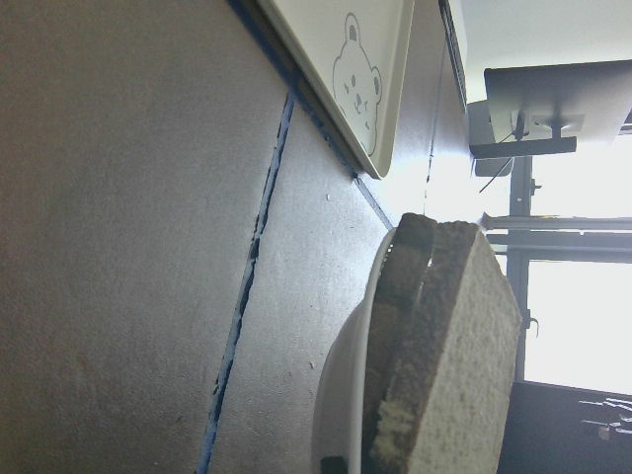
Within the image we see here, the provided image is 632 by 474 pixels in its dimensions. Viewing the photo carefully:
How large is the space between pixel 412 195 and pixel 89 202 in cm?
46.5

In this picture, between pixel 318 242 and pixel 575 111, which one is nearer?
pixel 318 242

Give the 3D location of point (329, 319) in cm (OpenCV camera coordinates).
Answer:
(1.0, 6.2, 35.8)

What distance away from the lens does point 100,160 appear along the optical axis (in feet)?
0.547

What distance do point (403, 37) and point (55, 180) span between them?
43.6cm

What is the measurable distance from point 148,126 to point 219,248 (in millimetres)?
70

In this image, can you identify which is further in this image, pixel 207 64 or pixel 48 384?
pixel 207 64

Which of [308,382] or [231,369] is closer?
[231,369]

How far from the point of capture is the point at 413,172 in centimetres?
58.1

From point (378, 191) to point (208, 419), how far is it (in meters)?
0.291

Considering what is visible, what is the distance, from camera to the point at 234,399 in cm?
24.5

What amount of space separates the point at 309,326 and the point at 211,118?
0.165 meters

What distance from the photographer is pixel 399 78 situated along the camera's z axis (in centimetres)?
47.6

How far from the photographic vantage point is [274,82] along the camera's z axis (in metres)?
0.273

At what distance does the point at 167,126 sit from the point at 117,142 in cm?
2.8

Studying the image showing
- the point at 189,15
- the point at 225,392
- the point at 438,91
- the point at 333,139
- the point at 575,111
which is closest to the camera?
the point at 189,15

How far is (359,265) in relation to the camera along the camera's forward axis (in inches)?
16.38

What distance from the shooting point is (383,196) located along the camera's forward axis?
47.4cm

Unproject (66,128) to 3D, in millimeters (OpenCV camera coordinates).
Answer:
(-84, -37, 154)

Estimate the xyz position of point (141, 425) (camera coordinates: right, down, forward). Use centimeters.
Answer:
(-7.2, 7.6, 18.8)

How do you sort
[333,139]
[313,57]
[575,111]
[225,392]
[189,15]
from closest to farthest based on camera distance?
[189,15] → [225,392] → [313,57] → [333,139] → [575,111]

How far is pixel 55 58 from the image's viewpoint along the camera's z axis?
15.0 cm

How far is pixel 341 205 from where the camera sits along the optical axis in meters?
0.371
